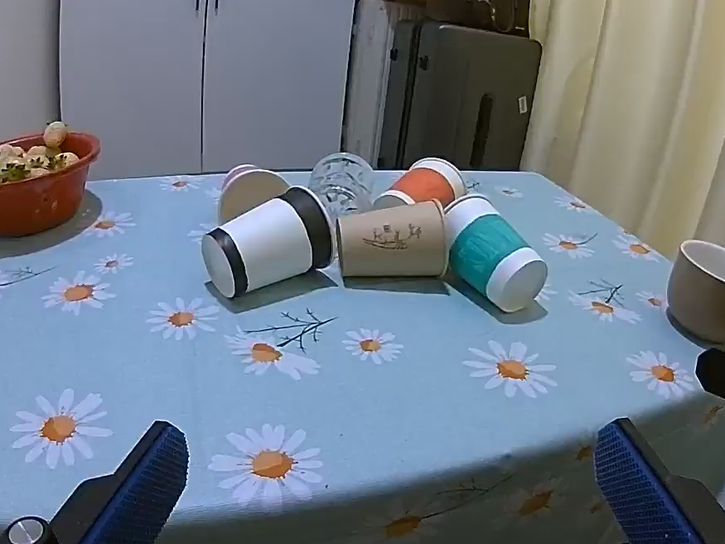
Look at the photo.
Looking at this photo, is the daisy-print cloth or the teal-and-white cup located at 490,258 farther from where the picture was taken? teal-and-white cup
Set the gripper width for the teal-and-white cup located at 490,258: how wide is it, in cm? No need to be exact. Just the number. 6
The length of the teal-and-white cup located at 490,258 is what, in cm? No need to be exact. Just the number. 11
How far does the camera sit from the orange cup located at 431,179, in cm? No need to be exact. Just the number. 52
